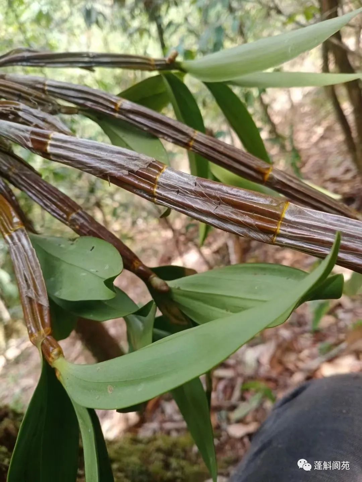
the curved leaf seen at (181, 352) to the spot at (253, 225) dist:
6 cm
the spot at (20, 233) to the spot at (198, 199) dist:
9 cm
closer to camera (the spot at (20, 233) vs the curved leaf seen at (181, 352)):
The curved leaf seen at (181, 352)
